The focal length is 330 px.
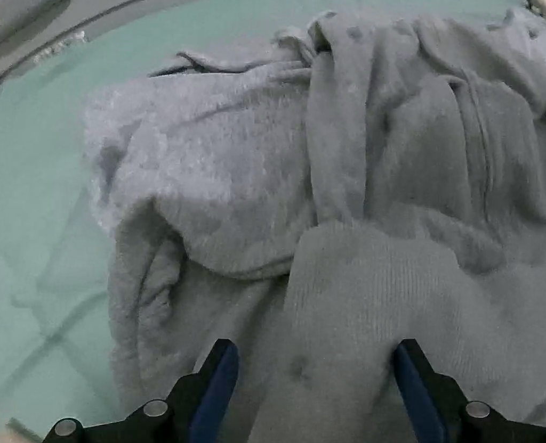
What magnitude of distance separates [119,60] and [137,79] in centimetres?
6.7

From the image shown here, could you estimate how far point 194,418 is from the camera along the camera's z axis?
7.1cm

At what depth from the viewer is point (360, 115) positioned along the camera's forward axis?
149 millimetres

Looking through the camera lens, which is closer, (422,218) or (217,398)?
(217,398)

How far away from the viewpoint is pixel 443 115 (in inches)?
5.54

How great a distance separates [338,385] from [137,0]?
42.1 centimetres

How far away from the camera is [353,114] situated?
150 mm

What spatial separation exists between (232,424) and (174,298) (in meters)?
0.063

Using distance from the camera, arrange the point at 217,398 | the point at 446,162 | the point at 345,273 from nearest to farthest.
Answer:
1. the point at 217,398
2. the point at 345,273
3. the point at 446,162

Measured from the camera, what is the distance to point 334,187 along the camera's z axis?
14.1cm

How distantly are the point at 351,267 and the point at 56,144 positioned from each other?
0.876 feet

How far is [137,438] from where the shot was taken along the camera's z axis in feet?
0.200

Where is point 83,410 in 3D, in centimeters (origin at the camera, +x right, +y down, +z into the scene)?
(-11.4, 10.3, 14.4)

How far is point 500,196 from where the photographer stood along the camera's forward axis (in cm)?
15.0

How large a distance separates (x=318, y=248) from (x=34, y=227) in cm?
19.1

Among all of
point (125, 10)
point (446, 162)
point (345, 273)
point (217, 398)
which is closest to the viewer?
point (217, 398)

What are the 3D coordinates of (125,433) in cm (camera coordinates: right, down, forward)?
(-3.8, 4.9, 6.2)

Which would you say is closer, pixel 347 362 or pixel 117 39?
pixel 347 362

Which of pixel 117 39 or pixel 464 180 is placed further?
pixel 117 39

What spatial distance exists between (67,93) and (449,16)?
16.57 inches

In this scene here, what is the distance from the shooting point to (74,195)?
19.1 cm

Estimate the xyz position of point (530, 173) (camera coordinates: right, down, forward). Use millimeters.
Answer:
(140, -31, 140)

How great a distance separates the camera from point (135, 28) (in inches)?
12.49
